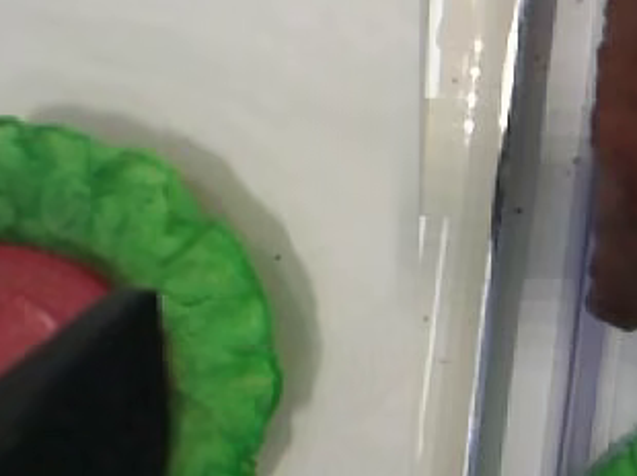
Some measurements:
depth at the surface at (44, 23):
11 in
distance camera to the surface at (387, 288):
10 in
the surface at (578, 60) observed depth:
10 in
